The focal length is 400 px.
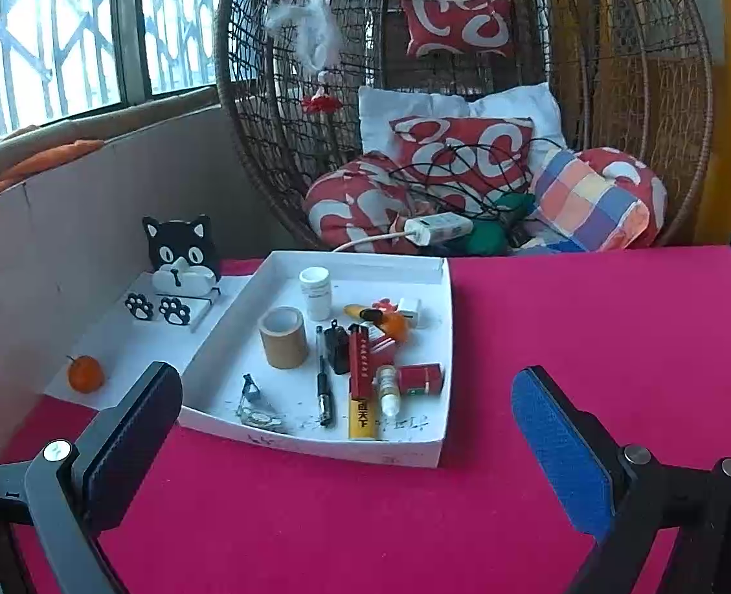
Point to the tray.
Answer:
(442, 355)

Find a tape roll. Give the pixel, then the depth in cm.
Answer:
(283, 337), 39.9 cm

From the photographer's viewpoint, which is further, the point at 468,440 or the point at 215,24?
the point at 215,24

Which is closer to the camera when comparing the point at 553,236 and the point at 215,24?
the point at 215,24

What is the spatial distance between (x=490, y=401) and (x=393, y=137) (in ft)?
2.513

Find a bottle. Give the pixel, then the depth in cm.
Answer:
(316, 292), 46.7 cm

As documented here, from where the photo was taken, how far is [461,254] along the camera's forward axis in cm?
69.7

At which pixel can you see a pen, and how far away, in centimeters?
[324,381], 39.5 centimeters

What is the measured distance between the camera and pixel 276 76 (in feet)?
2.417

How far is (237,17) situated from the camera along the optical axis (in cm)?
55.7

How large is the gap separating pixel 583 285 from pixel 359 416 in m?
0.384

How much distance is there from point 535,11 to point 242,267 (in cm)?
106.9

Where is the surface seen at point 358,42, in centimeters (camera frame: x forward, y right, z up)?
(93.7, -1.2, 69.6)

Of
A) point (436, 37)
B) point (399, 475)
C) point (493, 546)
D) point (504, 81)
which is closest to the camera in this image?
point (493, 546)

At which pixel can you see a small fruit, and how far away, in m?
(84, 373), 0.368 m

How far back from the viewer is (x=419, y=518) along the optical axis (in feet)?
0.902

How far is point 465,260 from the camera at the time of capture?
60.6cm

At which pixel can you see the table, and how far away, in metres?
(610, 355), 0.397 metres

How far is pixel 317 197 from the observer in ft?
2.200

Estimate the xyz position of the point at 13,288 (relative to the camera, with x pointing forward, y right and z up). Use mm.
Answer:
(324, -401, -2)

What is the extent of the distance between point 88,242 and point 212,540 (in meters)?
0.427

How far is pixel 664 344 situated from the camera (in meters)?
0.392

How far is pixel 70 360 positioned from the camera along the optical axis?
1.379ft
